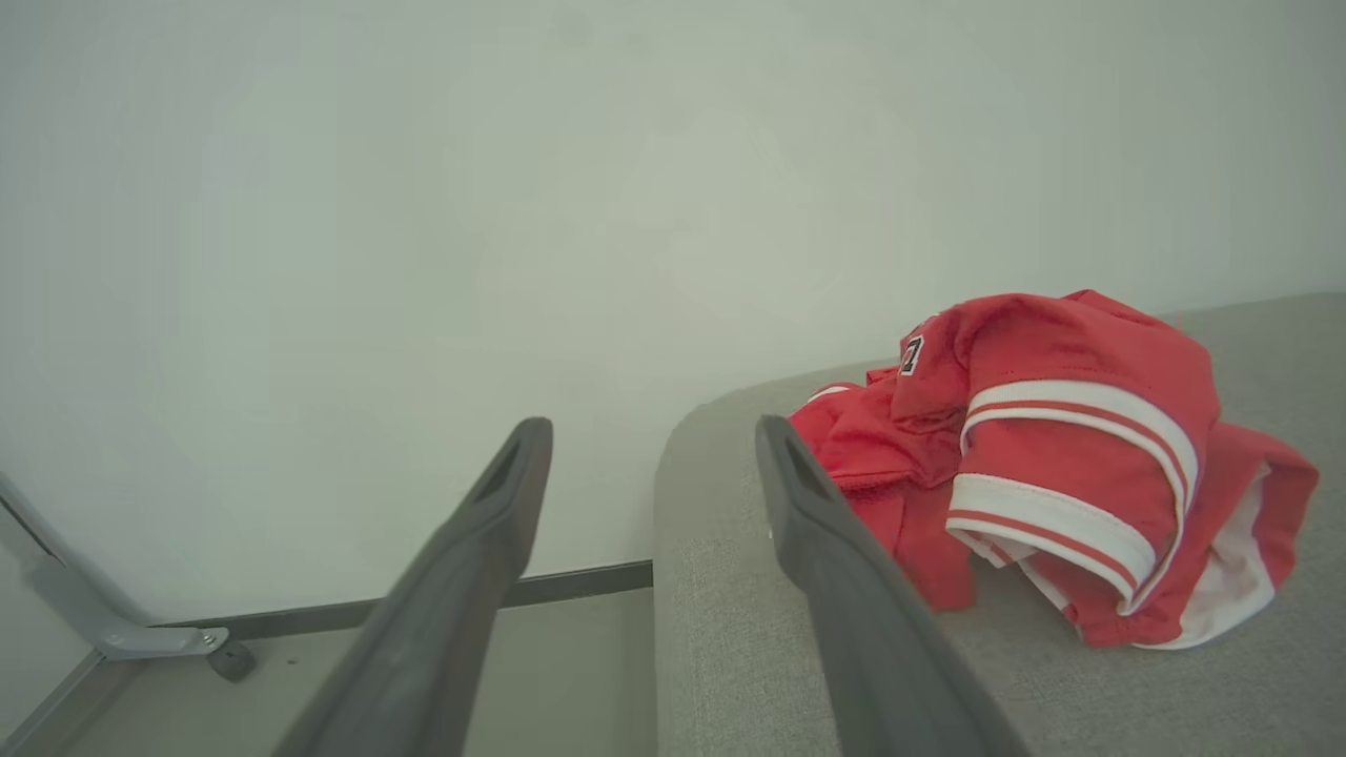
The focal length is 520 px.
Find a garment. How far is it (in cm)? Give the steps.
Pixel: (1012, 450)
Edges: (939, 313), (1205, 639)
Span in pixels = sqrt((1205 - 939)^2 + (639 - 313)^2) = 421 px
True span: about 18.3 cm
Depth = focal length * true span / span in pixels = 520 * 18.3 / 421 = 22.6 cm
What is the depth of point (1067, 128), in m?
0.459
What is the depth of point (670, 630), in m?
0.330
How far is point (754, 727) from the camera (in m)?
0.246
